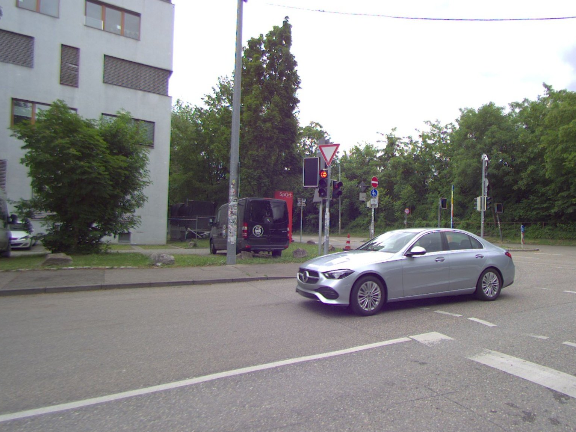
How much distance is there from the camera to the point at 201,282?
31.2 feet

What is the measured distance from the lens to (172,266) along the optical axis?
11201 mm

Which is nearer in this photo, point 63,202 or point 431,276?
point 431,276

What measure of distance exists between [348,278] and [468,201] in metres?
39.2

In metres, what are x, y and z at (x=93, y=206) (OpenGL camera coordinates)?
(-7.06, 0.32, -14.16)

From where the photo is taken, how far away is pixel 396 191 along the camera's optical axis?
50113 mm

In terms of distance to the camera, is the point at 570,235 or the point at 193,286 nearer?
the point at 193,286

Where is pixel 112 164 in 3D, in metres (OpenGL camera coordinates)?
(-6.22, 1.75, -13.81)

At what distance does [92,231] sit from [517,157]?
31591 millimetres

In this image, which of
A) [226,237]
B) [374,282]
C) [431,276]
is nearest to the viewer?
[374,282]

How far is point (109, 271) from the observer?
33.0 feet

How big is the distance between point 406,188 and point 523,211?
49.6 ft

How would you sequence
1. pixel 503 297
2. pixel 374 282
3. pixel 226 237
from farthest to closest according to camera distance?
pixel 226 237 > pixel 503 297 > pixel 374 282

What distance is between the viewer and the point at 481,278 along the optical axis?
7041mm

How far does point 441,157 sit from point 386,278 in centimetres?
4351

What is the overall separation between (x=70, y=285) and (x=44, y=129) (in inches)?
324

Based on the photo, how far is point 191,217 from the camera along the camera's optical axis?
3165 cm

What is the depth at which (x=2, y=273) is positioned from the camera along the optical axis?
937 cm

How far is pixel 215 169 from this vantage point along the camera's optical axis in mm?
36112

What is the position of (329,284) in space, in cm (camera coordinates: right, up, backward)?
(79, -124, -694)

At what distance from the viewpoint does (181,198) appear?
34.9 metres

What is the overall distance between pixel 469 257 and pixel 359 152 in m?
52.3

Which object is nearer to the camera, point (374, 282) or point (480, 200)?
point (374, 282)
